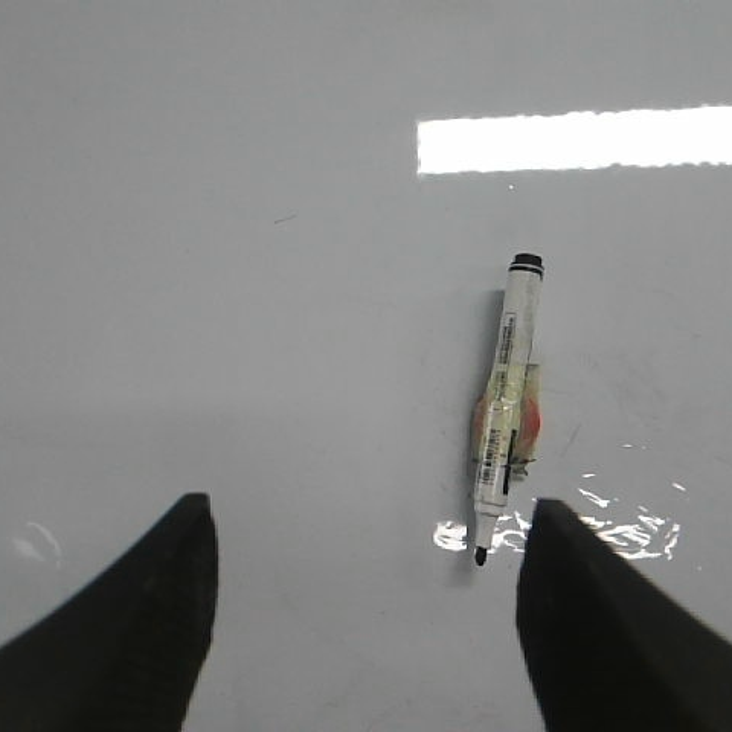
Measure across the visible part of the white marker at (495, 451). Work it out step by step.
Physical size ≈ 13.6 cm
Edge pixels: (479, 563), (524, 254)
Size in pixels = √((524 − 479)² + (563 − 254)²) = 312 px
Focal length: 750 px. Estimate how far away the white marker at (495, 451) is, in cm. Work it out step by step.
Distance from the camera = focal length × physical size ÷ size in pixels = 750 × 13.6 ÷ 312 = 32.7 cm
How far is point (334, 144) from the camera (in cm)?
37.5
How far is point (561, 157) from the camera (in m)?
0.373
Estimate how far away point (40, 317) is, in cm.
35.7
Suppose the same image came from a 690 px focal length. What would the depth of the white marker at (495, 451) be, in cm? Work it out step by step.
Distance from the camera = focal length × physical size ÷ size in pixels = 690 × 13.6 ÷ 312 = 30.1 cm
